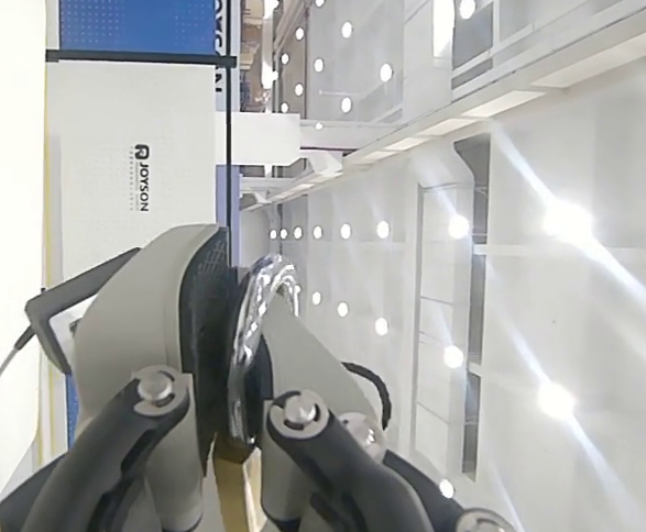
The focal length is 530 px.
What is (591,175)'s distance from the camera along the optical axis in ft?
22.538

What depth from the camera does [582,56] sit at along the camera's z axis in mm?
6215

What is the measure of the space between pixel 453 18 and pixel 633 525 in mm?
6836

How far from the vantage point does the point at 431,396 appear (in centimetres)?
830.4

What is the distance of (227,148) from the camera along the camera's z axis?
10.315ft

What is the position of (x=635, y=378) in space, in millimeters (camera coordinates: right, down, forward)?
(3511, 1280, 6387)

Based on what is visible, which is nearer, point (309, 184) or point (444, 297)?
point (444, 297)

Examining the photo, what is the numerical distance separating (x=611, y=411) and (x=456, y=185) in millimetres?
3657

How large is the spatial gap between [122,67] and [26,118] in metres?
2.748

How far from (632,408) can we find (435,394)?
8.603ft

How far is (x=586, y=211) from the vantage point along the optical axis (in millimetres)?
6923

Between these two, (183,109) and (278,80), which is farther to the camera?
(278,80)

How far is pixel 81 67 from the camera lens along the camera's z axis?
9.604ft

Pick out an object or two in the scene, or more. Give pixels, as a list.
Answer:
- silver shackle [253,318]

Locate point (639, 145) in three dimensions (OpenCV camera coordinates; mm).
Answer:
(3529, -1345, 6414)

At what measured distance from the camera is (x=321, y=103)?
950.4cm

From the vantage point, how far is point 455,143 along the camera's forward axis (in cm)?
833.1

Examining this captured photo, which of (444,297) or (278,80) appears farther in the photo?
(278,80)
